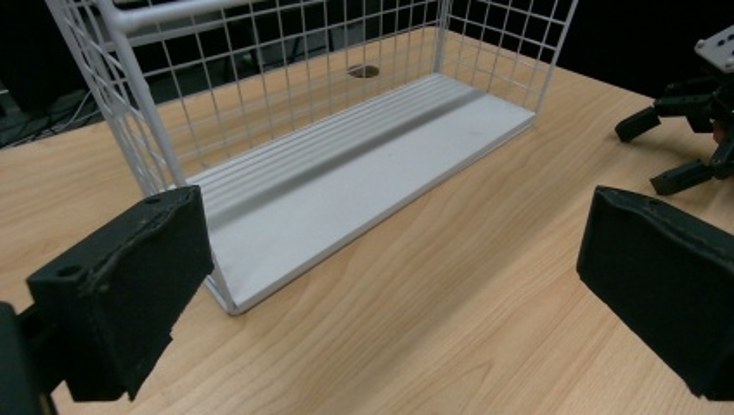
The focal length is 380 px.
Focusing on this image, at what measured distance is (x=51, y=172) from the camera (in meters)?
0.37

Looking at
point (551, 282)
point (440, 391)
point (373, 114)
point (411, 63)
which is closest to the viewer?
point (440, 391)

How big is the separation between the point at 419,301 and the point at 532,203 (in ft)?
0.51

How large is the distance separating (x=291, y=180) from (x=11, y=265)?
22.3 cm

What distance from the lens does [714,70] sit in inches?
14.26

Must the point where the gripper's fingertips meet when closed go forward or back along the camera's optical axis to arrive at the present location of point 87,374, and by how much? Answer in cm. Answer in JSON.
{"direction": "back", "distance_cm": 5.2}

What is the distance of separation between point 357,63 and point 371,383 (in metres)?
0.48

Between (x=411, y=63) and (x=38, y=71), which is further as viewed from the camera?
(x=38, y=71)

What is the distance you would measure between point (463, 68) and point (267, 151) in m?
0.34

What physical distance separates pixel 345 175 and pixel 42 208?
10.72 inches

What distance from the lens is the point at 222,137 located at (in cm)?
41.7

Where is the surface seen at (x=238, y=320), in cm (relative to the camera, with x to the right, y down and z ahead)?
(-8.8, 7.7, 25.4)

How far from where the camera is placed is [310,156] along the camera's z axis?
0.37 m

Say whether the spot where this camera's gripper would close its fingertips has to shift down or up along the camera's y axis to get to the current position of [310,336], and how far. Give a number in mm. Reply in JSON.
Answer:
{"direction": "down", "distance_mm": 83}

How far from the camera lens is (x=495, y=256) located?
296mm

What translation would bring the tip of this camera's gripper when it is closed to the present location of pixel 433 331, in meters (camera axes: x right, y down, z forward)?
(0.035, 0.081, 0.139)

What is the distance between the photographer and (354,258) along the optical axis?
29.4 centimetres

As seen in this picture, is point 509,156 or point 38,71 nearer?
point 509,156

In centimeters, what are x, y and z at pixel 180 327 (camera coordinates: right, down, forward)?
(-12.5, 8.0, 25.0)

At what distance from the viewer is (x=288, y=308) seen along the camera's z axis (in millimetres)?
262

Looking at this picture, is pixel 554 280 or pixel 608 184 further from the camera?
pixel 608 184

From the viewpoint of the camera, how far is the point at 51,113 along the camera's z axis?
165.4 cm

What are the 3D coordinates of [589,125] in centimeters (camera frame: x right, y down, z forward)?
(26.6, -9.9, 44.8)

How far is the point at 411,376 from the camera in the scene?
9.03 inches

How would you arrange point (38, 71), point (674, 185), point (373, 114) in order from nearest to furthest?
point (674, 185)
point (373, 114)
point (38, 71)

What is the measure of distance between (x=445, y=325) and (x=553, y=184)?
197 millimetres

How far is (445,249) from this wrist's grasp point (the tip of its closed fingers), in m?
0.20
